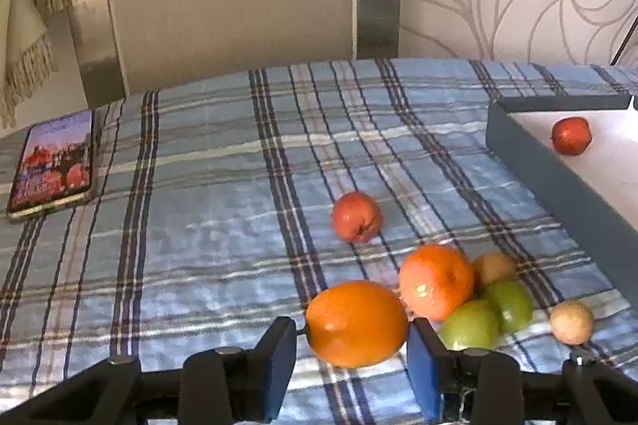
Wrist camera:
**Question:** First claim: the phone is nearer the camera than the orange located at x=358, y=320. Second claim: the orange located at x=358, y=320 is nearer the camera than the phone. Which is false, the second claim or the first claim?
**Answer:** the first claim

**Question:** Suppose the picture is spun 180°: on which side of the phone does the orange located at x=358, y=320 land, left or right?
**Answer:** left

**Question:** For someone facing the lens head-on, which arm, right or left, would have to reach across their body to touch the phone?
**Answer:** left

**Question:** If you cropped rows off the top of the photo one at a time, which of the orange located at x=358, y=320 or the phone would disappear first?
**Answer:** the phone

